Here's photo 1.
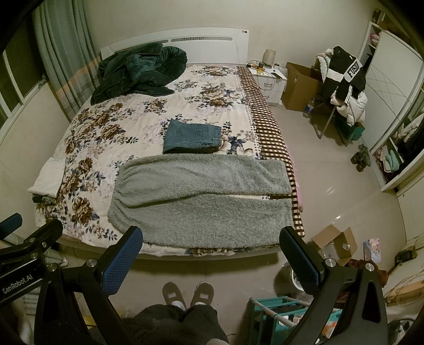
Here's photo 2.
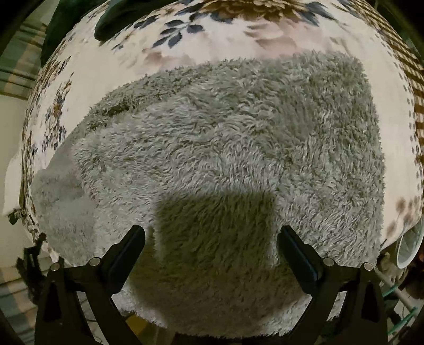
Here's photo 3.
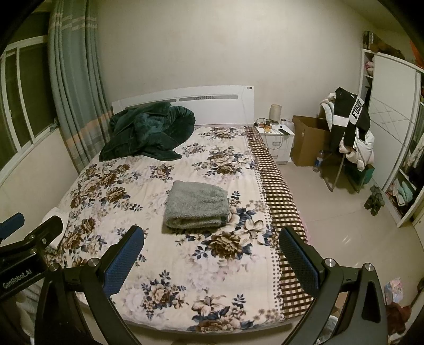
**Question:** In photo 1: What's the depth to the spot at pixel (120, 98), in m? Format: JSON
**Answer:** {"answer_m": 1.119}

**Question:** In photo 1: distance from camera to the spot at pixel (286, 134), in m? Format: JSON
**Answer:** {"answer_m": 1.635}

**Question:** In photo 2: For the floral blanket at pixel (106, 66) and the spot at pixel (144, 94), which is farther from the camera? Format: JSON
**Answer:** {"answer": "floral blanket at pixel (106, 66)"}

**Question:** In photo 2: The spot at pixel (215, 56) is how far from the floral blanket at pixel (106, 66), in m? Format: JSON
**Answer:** {"answer_m": 0.235}

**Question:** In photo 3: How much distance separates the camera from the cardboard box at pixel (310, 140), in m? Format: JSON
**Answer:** {"answer_m": 1.658}

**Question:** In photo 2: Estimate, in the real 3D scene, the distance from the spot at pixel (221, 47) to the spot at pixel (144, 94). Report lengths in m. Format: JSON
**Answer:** {"answer_m": 0.115}

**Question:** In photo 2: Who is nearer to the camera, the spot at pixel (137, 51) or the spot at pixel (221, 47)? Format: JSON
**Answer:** {"answer": "spot at pixel (221, 47)"}

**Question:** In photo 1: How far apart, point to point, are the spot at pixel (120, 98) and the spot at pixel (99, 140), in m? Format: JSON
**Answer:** {"answer_m": 0.505}

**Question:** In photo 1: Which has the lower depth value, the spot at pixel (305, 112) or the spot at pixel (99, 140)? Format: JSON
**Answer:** {"answer": "spot at pixel (99, 140)"}

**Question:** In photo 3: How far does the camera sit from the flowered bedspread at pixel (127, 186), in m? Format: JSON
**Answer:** {"answer_m": 1.026}

